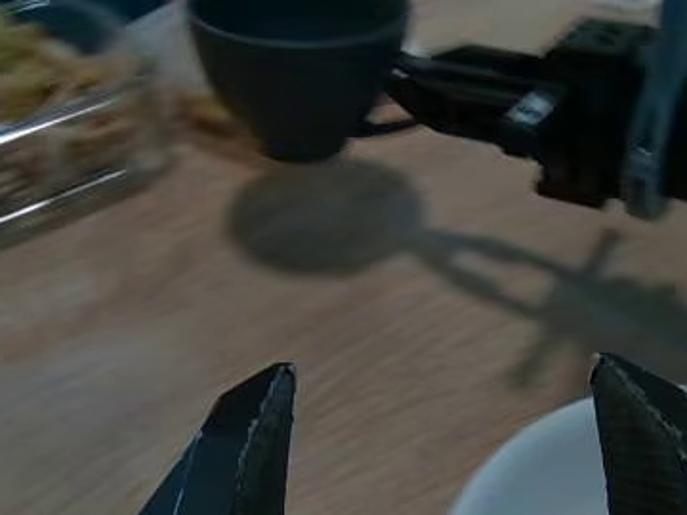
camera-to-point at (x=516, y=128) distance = 10 inches
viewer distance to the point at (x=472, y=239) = 15 inches
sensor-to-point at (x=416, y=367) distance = 13 inches
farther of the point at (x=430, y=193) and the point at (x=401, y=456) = the point at (x=430, y=193)
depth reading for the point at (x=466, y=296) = 14 inches
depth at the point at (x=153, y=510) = 3 inches
